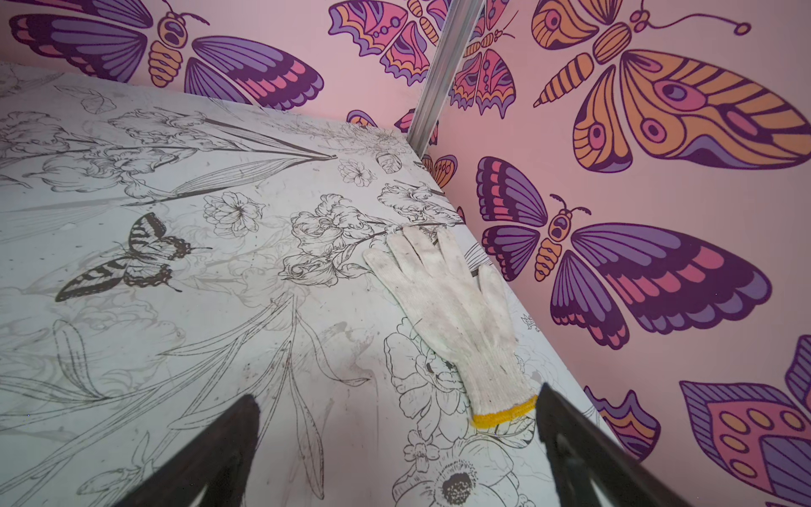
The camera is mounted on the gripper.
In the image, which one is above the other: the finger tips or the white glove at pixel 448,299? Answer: the white glove at pixel 448,299
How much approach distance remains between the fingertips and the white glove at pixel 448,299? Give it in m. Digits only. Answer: 0.183
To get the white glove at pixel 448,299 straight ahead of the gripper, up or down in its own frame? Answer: down
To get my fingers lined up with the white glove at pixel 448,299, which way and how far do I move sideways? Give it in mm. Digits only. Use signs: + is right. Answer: 50
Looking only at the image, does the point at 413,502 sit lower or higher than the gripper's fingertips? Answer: lower
